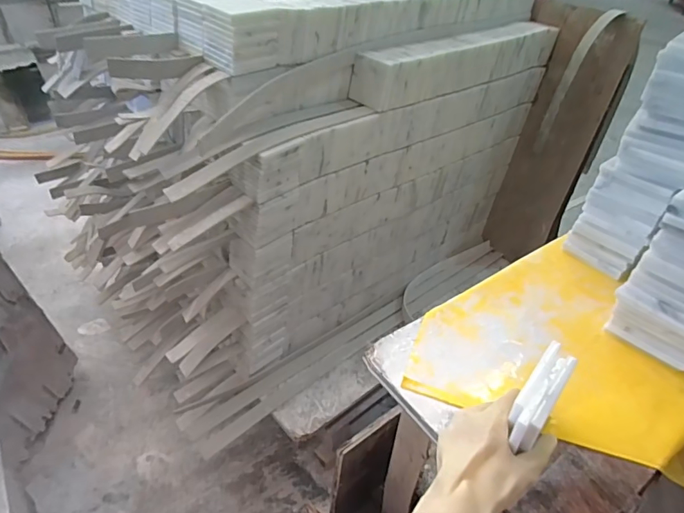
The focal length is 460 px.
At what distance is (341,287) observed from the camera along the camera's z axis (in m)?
1.252

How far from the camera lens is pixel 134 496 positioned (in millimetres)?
1205

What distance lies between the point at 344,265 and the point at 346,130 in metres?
0.377

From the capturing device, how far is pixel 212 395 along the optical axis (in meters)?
1.202

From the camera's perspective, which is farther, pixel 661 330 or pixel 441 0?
pixel 441 0

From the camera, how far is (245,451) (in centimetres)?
128.4

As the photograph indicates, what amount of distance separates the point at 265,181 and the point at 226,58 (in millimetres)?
233

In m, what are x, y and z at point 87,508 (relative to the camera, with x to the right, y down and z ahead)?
(-0.656, 0.649, 1.175)

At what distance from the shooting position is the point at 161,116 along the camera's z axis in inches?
33.36

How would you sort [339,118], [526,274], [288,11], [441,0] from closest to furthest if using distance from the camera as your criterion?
[526,274], [288,11], [339,118], [441,0]

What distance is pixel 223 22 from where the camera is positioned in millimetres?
807

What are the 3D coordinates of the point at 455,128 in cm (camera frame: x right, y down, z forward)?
(30.1, -33.8, 121.0)

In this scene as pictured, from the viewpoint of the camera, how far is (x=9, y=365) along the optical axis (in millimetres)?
1234

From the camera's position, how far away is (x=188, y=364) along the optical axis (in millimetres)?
1042

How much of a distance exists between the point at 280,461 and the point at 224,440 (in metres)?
0.239

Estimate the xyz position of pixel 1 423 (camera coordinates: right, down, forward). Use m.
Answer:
(-0.885, 0.435, 1.188)

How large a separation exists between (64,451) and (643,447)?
4.577ft

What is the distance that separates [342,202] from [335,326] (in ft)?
1.345

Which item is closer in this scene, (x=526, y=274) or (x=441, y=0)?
(x=526, y=274)

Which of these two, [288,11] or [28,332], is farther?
[28,332]

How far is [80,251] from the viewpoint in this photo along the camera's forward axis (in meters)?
1.619

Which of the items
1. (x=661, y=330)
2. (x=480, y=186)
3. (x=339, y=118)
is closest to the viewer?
(x=661, y=330)

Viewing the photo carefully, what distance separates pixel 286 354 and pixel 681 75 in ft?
3.268
